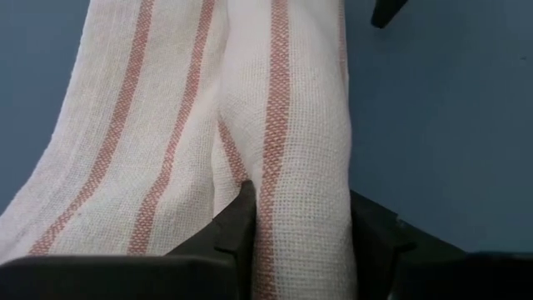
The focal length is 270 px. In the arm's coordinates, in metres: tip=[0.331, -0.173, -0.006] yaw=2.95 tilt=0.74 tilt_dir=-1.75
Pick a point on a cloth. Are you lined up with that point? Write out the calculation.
Cloth: pixel (204, 107)
Where the gripper would land, going straight down: (293, 200)
Gap right in the picture ~ -0.044 m
Gap up in the picture ~ 0.053 m
Picture right, in the arm's axes = (cos(yaw), sin(yaw)) = (cos(2.95), sin(2.95)) = (-0.982, 0.190)
Picture up, in the arm's axes = (-sin(yaw), cos(yaw)) = (-0.190, -0.982)
Move = gap right * picture right + gap up * picture up = -0.044 * (-0.982, 0.190) + 0.053 * (-0.190, -0.982) = (0.033, -0.060) m
Goal = tip + move = (0.331, -0.173) + (0.033, -0.060) = (0.364, -0.233) m
Length of the move = sqrt(0.033**2 + (-0.060)**2) = 0.068 m
Lined up (within 0.02 m)? 0.068 >= 0.02, so no
